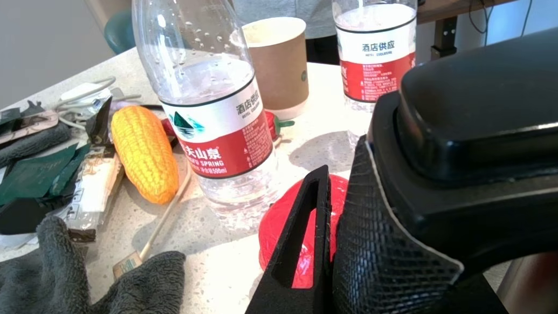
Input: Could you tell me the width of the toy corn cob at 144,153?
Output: 4.7 centimeters
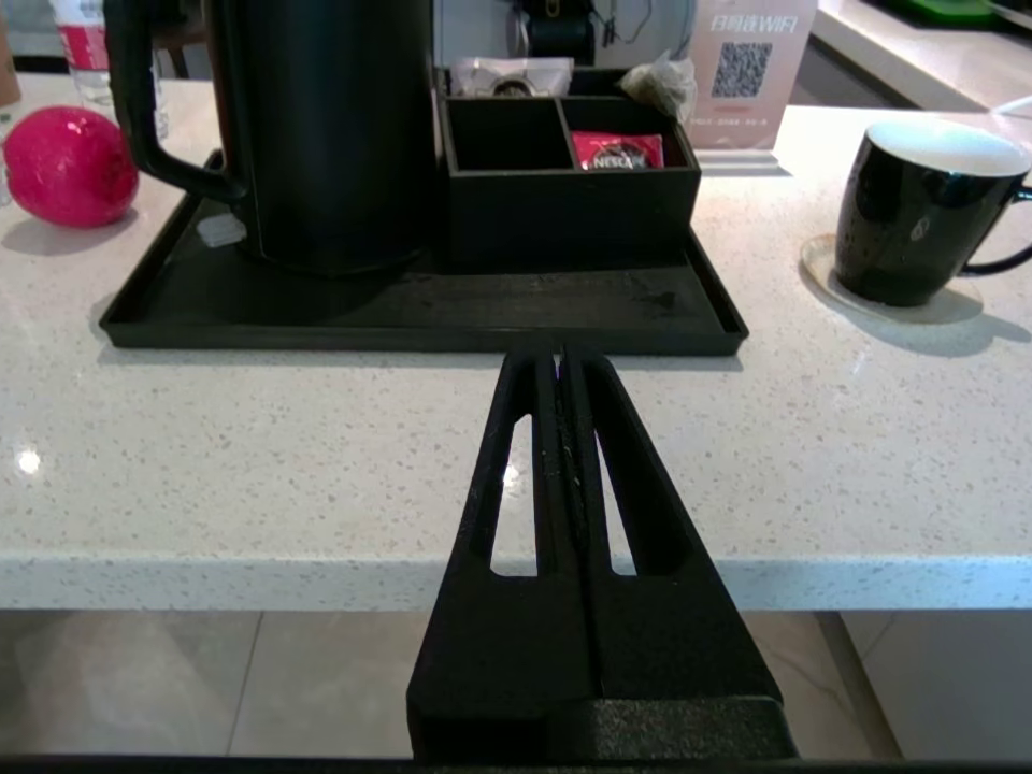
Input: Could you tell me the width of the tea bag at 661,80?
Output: 4.6 centimeters
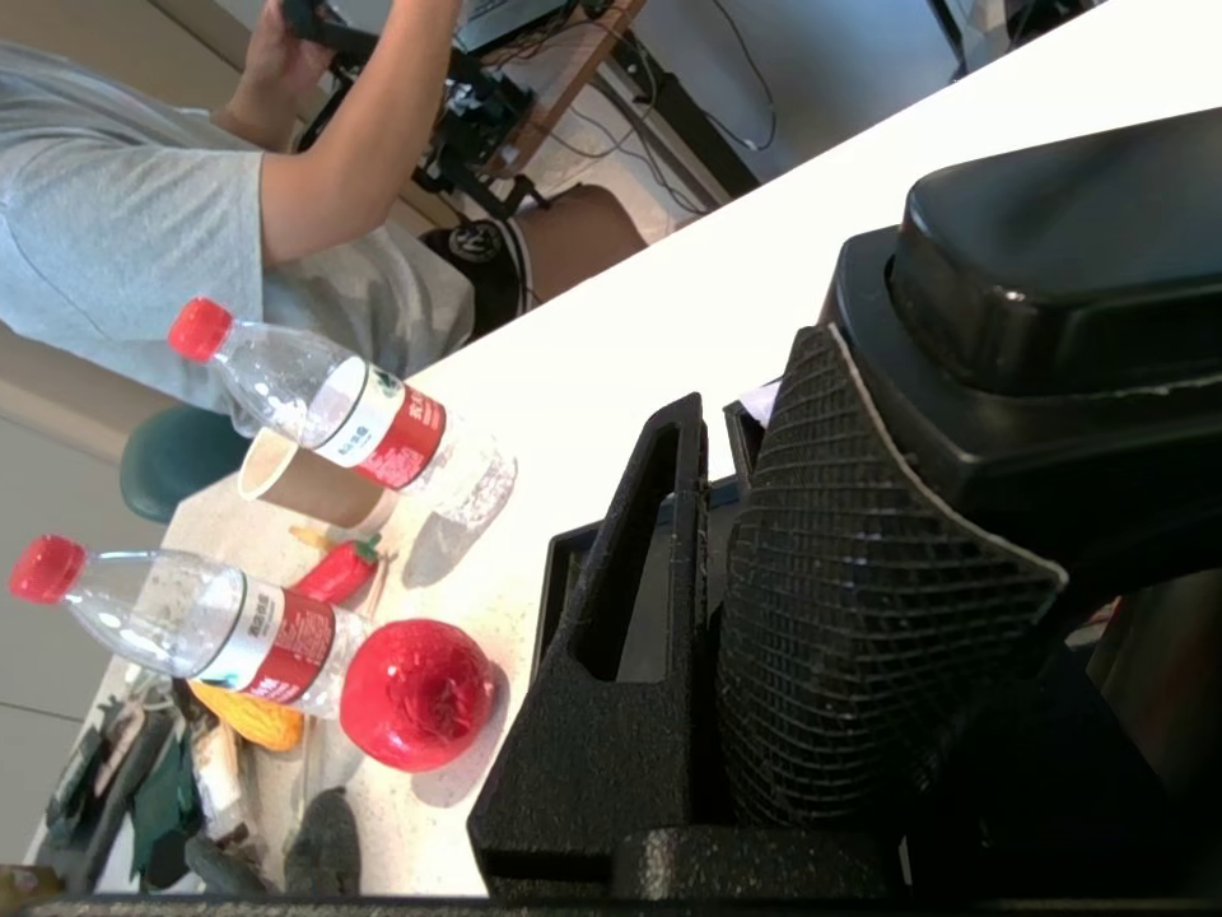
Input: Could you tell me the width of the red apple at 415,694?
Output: 7.9 centimeters
